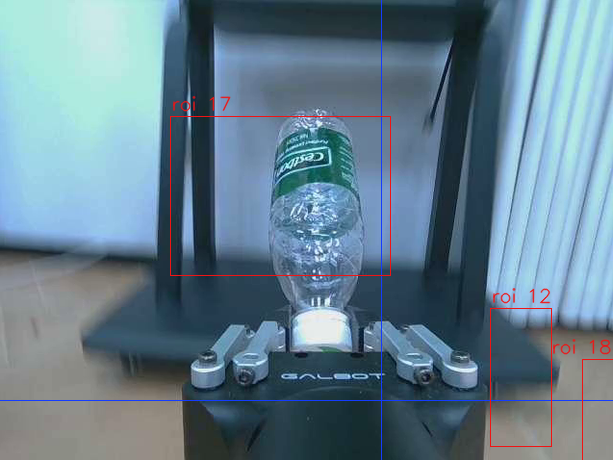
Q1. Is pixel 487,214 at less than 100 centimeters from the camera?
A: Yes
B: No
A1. A

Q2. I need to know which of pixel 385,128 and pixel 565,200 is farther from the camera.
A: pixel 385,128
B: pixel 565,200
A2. A

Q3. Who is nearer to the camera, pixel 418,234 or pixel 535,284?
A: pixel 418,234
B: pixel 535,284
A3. B

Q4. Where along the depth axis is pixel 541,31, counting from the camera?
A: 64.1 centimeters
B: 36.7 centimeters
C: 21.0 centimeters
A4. A

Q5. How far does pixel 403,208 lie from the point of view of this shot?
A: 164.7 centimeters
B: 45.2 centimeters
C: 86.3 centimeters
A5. C

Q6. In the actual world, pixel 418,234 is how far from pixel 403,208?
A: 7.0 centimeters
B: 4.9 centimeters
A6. A

